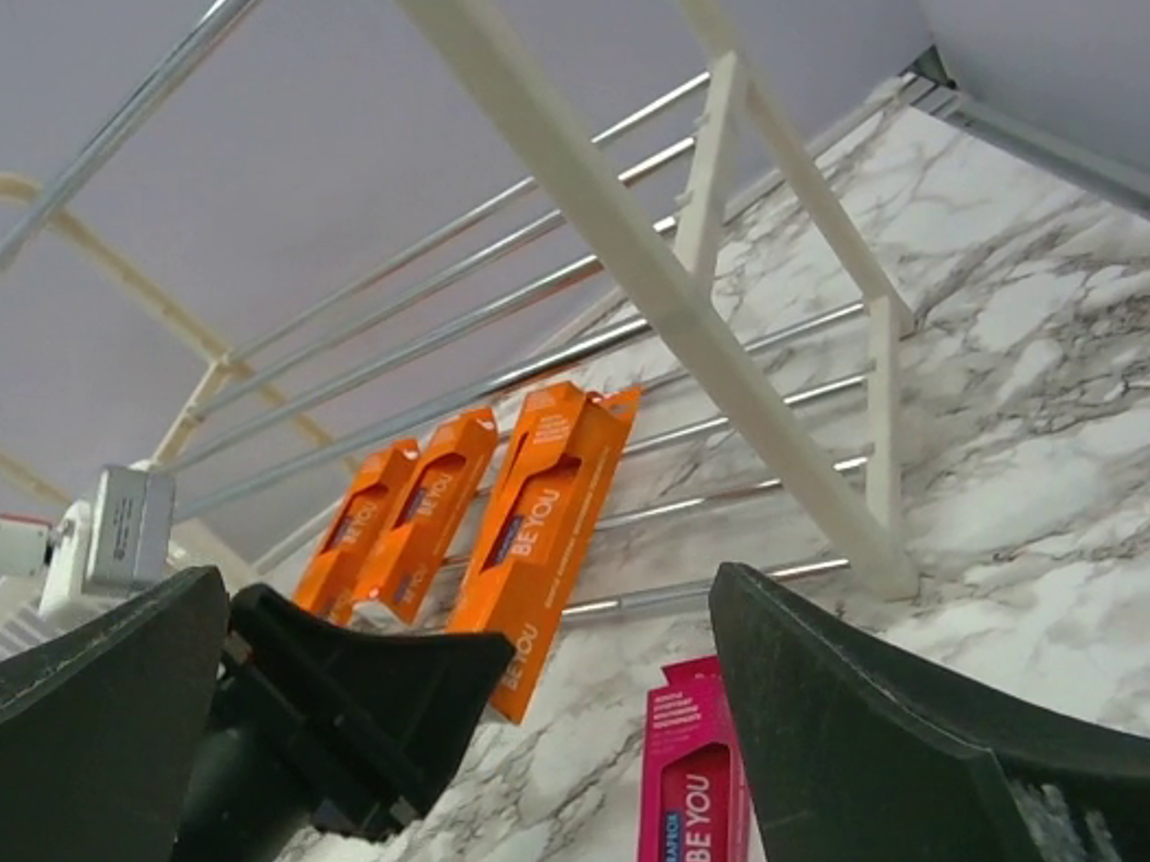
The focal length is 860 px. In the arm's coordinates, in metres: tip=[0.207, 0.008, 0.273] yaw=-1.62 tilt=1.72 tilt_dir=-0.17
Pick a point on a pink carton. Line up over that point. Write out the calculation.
Pink carton: pixel (694, 832)
Spot straight below the gripper: below the image
Gap right in the image ≈ -0.077 m
Gap up in the image ≈ 0.080 m
Image right, in the arm's axes = (cos(yaw), sin(yaw)) = (cos(-1.62), sin(-1.62)) = (-0.049, -0.999)
Image up, in the arm's axes = (-sin(yaw), cos(yaw)) = (0.999, -0.049)
Move = gap right × image right + gap up × image up = -0.077 × (-0.049, -0.999) + 0.080 × (0.999, -0.049) = (0.084, 0.073) m
Target = tip + move = (0.207, 0.008) + (0.084, 0.073) = (0.291, 0.081) m
Distance to move = √(0.084² + 0.073²) = 0.111 m
Already lined up (within 0.02 m)? 0.111 ≥ 0.02, so no
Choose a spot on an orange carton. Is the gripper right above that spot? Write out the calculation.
Orange carton: pixel (571, 432)
Spot straight below the gripper: below the image
Gap right in the image ≈ -0.050 m
Gap up in the image ≈ 0.229 m
Image right, in the arm's axes = (cos(yaw), sin(yaw)) = (cos(-1.62), sin(-1.62)) = (-0.049, -0.999)
Image up, in the arm's axes = (-sin(yaw), cos(yaw)) = (0.999, -0.049)
Move = gap right × image right + gap up × image up = -0.050 × (-0.049, -0.999) + 0.229 × (0.999, -0.049) = (0.231, 0.039) m
Target = tip + move = (0.207, 0.008) + (0.231, 0.039) = (0.438, 0.047) m
Distance to move = √(0.231² + 0.039²) = 0.234 m
Lined up (within 0.02 m)? 0.234 ≥ 0.02, so no
